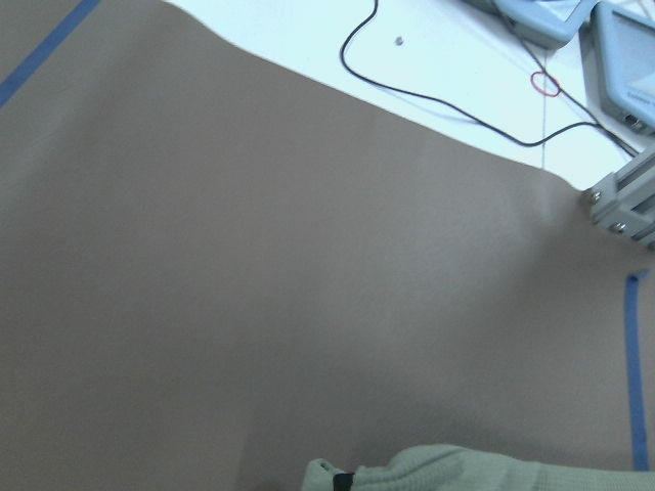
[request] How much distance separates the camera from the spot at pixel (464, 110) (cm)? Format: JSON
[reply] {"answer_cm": 52.5}
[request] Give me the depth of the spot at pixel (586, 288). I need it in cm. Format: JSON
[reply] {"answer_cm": 30.6}
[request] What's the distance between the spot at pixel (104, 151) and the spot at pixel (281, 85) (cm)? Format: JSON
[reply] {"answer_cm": 12.2}
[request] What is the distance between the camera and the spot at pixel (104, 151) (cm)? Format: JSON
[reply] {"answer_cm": 25.8}
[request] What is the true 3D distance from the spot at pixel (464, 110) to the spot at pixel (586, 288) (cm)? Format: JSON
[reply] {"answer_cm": 28.2}
